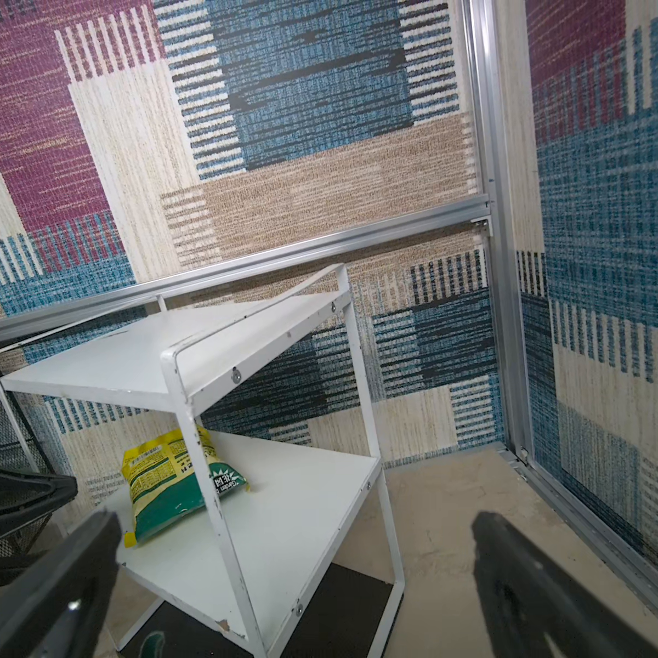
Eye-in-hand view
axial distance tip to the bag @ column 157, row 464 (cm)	25.8
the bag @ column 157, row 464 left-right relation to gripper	left
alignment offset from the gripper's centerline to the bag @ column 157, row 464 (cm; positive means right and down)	[-16.6, 24.3]
